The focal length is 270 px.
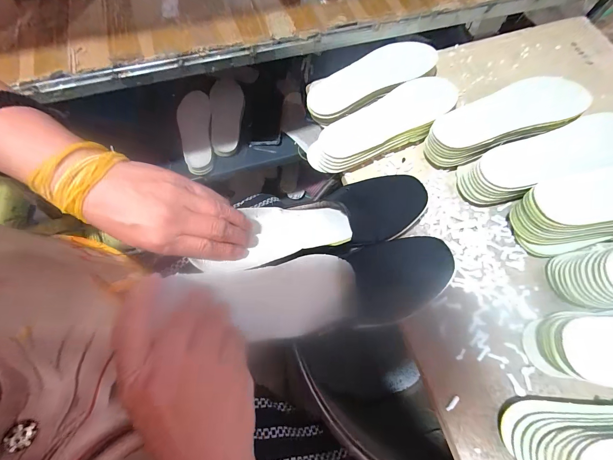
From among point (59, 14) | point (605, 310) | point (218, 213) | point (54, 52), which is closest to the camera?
point (218, 213)

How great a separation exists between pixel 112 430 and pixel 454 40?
711 mm

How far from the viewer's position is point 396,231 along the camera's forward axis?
0.365 metres

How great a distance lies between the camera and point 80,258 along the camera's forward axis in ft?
0.677

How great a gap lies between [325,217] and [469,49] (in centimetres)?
45.9

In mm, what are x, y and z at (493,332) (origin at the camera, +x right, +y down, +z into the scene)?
(236, 129, 339)

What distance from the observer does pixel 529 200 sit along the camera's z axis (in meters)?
0.342

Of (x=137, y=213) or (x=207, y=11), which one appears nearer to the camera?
(x=137, y=213)

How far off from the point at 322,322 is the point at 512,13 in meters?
0.636

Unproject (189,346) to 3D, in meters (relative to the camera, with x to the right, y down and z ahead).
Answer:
(-0.072, 0.072, 0.165)

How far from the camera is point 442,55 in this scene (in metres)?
0.523

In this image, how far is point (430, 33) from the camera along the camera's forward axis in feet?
1.559

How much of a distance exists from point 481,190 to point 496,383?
9.78 inches

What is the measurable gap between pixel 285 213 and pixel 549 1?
24.15 inches

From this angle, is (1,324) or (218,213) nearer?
(1,324)

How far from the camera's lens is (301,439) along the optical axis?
0.401 metres

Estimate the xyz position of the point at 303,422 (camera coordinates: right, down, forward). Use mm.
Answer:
(-4, 305, 428)

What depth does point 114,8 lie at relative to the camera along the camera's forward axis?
460mm

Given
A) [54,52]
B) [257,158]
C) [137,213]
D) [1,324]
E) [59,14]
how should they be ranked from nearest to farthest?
1. [1,324]
2. [137,213]
3. [54,52]
4. [59,14]
5. [257,158]

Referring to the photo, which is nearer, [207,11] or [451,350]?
[451,350]

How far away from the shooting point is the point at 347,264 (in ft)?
1.093

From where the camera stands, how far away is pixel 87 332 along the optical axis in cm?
17.6

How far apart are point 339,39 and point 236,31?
0.548 ft
